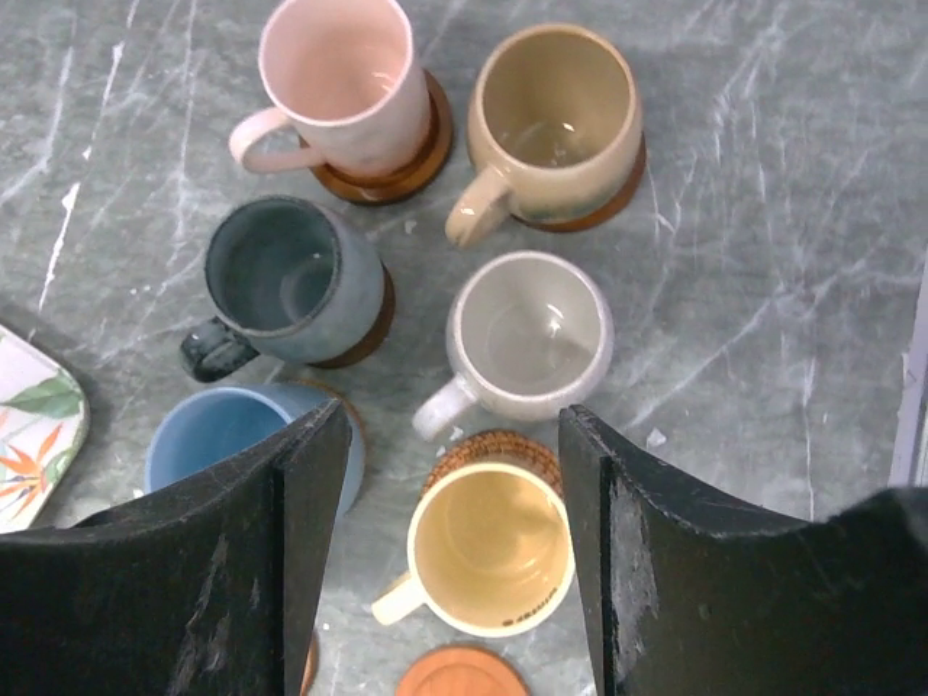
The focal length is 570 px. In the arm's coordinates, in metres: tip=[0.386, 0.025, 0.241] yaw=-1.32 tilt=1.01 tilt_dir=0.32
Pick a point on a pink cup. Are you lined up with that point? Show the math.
Pink cup: pixel (342, 79)
Going straight down, the gripper lands at: (498, 413)
Gap right in the image ≈ -0.105 m
Gap up in the image ≈ 0.219 m
Image right, in the arm's axes = (cos(yaw), sin(yaw)) = (cos(-1.32), sin(-1.32)) = (0.248, -0.969)
Image up, in the arm's axes = (-sin(yaw), cos(yaw)) = (0.969, 0.248)
Move = gap right × image right + gap up × image up = -0.105 × (0.248, -0.969) + 0.219 × (0.969, 0.248) = (0.186, 0.156) m
Goal = tip + move = (0.386, 0.025) + (0.186, 0.156) = (0.572, 0.181) m
Distance to move = √(0.186² + 0.156²) = 0.243 m
Lined up (within 0.02 m)? 0.243 ≥ 0.02, so no
